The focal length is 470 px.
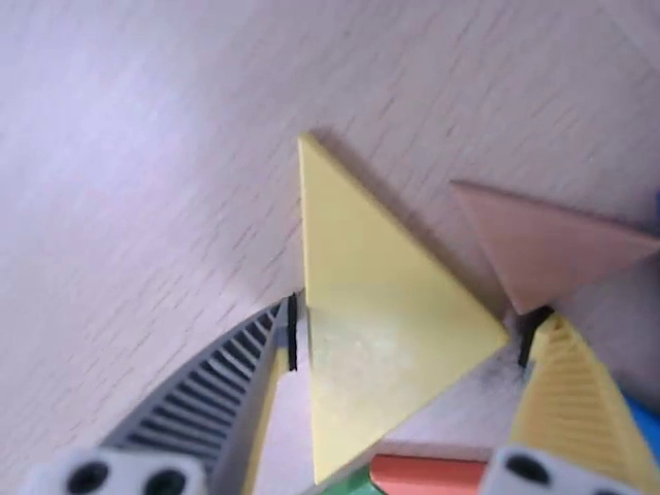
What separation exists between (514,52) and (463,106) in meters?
0.014

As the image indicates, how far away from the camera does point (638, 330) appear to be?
0.118 meters

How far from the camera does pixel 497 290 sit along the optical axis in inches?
4.75

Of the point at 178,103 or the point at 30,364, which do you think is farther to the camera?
the point at 30,364

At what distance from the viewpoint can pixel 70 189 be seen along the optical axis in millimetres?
122

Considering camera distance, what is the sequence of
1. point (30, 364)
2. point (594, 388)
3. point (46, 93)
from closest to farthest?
point (594, 388) → point (46, 93) → point (30, 364)

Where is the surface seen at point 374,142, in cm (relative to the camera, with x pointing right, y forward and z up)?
(1.3, 10.9, 2.3)

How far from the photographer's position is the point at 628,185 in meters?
0.105

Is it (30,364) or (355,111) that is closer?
(355,111)

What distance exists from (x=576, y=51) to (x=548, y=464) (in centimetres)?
7.9

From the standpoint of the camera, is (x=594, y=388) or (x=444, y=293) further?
(x=444, y=293)

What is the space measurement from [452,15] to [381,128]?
0.087 feet

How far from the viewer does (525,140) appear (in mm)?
105

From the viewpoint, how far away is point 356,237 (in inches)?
4.61

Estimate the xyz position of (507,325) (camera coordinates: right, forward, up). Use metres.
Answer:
(0.050, 0.124, -0.022)

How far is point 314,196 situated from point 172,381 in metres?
0.052

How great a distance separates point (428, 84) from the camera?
0.102 m

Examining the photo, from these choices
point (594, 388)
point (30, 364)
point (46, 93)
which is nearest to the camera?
point (594, 388)

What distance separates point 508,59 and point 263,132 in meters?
0.056

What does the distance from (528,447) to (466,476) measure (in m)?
0.067

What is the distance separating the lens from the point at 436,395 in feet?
0.422

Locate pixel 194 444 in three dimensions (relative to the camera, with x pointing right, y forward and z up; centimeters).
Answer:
(-2.1, 7.9, -3.4)

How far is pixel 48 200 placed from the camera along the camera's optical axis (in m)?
0.123
